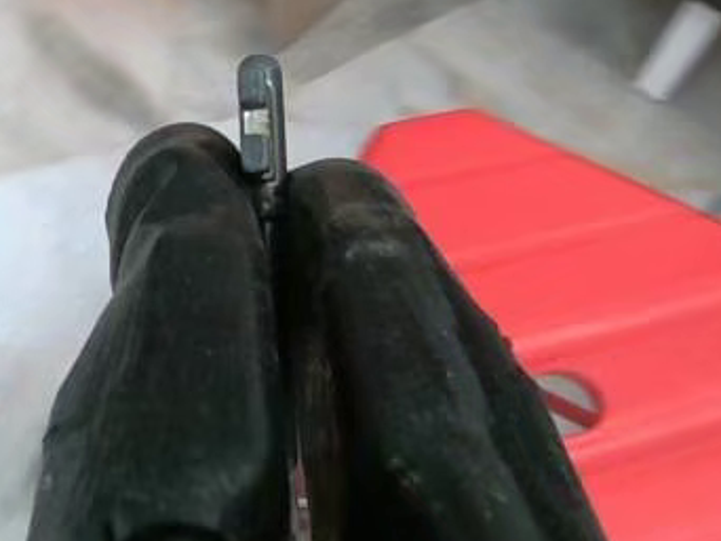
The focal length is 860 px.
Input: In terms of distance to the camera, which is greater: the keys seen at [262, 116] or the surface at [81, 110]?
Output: The surface at [81, 110].
